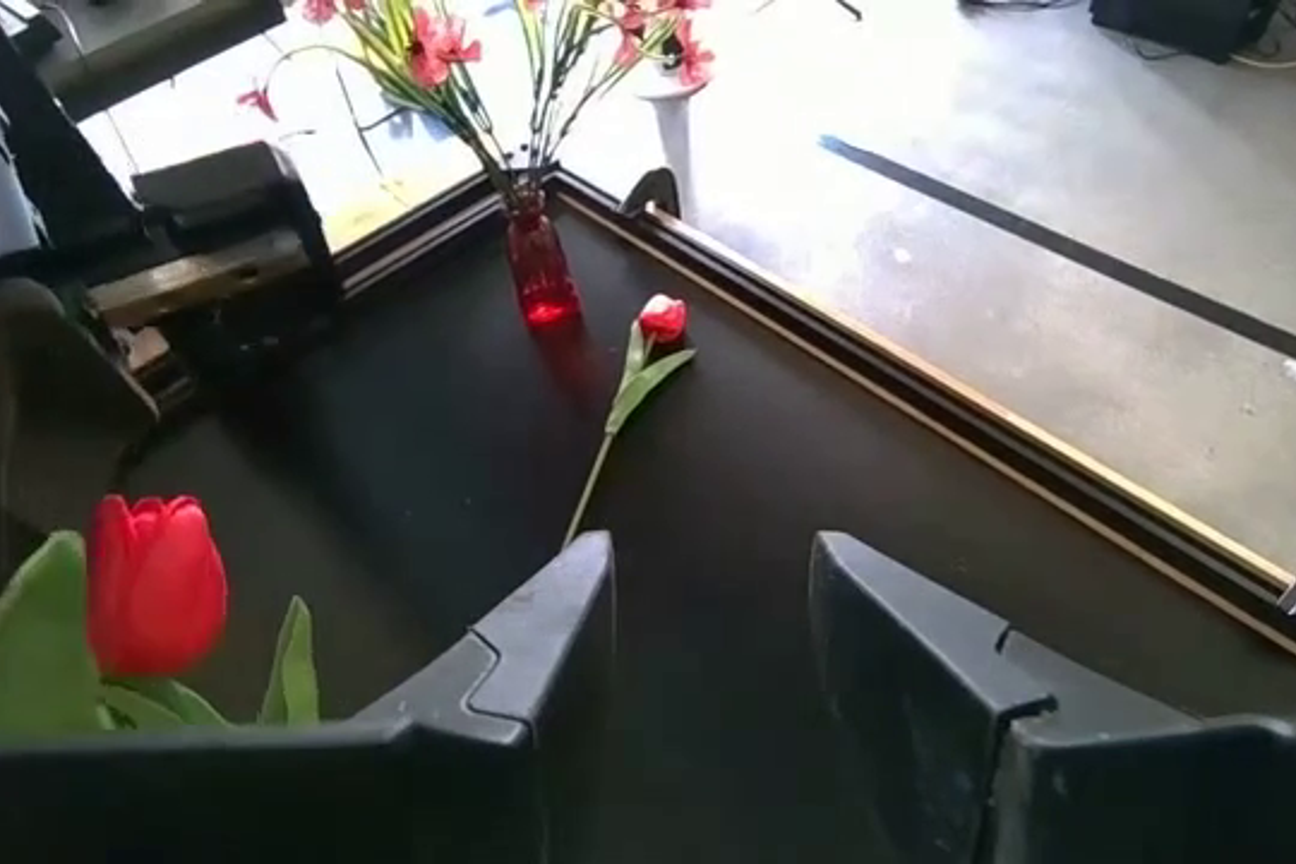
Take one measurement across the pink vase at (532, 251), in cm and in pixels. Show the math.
Actual span ≈ 11.7 cm
Opposite edges: (514, 194), (555, 322)
Apparent span = √((555 − 514)² + (322 − 194)²) = 134 px
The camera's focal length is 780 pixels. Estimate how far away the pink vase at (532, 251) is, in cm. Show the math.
Depth = focal length × actual span / apparent span = 780 × 11.7 / 134 = 68.1 cm
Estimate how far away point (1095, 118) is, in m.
2.267
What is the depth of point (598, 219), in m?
0.789
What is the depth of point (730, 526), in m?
0.548
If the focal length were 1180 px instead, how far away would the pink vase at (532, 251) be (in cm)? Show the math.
Depth = focal length × actual span / apparent span = 1180 × 11.7 / 134 = 103.0 cm
